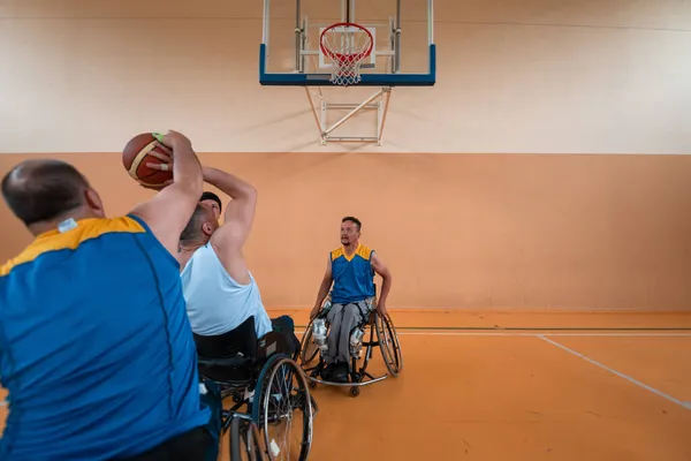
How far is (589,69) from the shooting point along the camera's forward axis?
18.0ft

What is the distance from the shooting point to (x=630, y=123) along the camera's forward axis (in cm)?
545

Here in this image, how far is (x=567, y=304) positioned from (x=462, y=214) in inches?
74.3

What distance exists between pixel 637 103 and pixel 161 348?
6732 millimetres

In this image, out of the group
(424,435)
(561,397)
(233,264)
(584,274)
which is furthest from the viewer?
(584,274)

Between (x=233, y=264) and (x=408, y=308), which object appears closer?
(x=233, y=264)

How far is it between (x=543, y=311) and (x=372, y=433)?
413 cm

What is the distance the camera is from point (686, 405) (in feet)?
8.16

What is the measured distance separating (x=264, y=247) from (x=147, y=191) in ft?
6.02

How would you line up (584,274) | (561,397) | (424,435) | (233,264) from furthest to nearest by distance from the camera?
(584,274) > (561,397) > (424,435) > (233,264)

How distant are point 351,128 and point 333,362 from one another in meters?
3.59

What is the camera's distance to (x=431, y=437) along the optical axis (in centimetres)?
206

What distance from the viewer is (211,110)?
5488 mm

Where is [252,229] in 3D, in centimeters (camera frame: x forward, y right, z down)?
(538, -127, -1)

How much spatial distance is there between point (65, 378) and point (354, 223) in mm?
2522

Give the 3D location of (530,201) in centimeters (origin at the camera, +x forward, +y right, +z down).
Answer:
(545, 257, -41)

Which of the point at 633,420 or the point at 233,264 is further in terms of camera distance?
the point at 633,420

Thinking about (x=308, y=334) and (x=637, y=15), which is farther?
(x=637, y=15)

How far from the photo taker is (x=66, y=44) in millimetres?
5441

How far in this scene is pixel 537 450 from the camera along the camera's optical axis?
6.42 ft

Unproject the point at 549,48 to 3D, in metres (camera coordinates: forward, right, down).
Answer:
(5.50, 2.87, -2.54)

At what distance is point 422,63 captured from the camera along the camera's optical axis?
3.75 metres

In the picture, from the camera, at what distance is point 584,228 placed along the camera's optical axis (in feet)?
17.8
